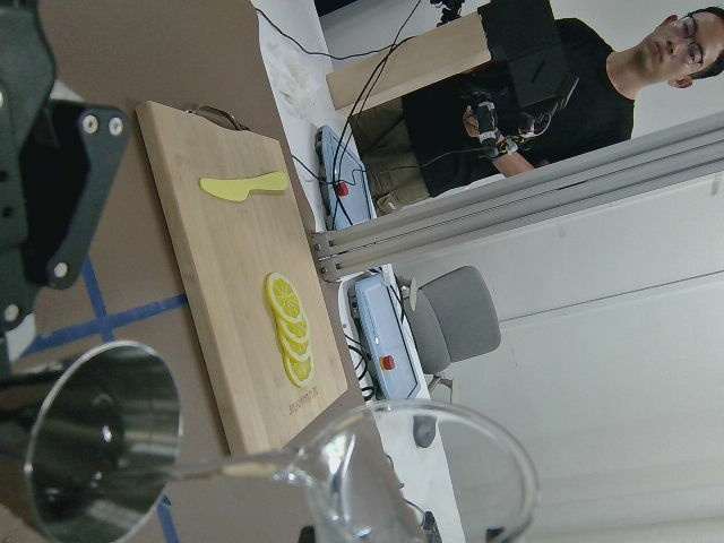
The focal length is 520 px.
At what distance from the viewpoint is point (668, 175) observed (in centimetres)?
57.3

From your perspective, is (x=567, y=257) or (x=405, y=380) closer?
(x=405, y=380)

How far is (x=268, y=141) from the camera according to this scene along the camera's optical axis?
0.634 m

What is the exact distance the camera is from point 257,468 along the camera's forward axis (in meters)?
0.438

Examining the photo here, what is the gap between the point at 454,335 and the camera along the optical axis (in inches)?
90.18

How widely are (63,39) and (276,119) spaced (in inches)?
13.37

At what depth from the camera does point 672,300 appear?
7.593 feet

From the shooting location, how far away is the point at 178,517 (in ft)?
1.234

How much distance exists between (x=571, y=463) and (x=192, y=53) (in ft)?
8.562

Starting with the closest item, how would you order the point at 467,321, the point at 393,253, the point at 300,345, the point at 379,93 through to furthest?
the point at 300,345 → the point at 393,253 → the point at 379,93 → the point at 467,321

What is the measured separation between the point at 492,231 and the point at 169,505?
0.451m

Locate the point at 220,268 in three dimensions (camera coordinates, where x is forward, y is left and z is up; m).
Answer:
(0.472, 0.129, 0.001)

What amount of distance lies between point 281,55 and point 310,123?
6.05 inches

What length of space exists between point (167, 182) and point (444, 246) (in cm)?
34.4

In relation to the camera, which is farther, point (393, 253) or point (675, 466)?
point (675, 466)

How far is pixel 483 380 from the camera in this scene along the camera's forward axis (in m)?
2.645

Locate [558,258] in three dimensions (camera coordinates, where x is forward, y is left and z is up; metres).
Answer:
(2.448, -0.912, 0.053)

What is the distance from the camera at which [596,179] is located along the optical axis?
59.4 cm

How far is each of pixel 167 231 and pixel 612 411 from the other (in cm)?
252.8

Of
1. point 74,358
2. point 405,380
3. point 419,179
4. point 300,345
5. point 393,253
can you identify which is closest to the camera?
point 74,358

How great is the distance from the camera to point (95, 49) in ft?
1.389

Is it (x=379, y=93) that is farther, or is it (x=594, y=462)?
(x=594, y=462)

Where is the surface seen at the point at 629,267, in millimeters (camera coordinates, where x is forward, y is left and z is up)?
(2353, -1198, 10)
